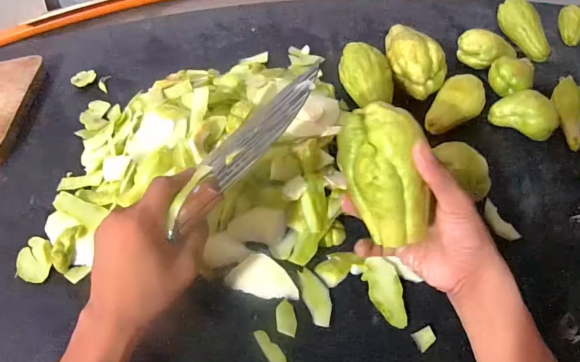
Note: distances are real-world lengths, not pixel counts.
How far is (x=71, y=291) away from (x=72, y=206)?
0.097m

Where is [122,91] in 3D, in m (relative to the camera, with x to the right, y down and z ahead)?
(-0.251, -0.136, 0.586)

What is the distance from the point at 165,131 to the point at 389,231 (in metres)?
0.268

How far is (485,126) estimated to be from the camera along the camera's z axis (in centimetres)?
57.8

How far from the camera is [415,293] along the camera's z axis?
39.3cm

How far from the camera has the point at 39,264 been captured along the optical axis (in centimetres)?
40.8

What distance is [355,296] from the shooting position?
15.76 inches

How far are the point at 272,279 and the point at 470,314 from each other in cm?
19.3

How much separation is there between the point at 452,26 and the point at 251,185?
1.744 feet

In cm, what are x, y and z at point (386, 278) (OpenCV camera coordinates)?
(9.7, 9.7, 40.2)

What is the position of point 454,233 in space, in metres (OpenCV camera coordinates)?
(0.132, 0.042, 0.314)

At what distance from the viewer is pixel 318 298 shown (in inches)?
15.54

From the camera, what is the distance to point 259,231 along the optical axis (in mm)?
440

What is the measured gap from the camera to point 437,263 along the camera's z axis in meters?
0.340

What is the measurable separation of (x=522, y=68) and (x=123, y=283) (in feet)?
2.016

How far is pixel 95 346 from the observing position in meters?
0.282

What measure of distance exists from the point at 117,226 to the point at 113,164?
183 mm

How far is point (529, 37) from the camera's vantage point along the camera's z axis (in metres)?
0.648
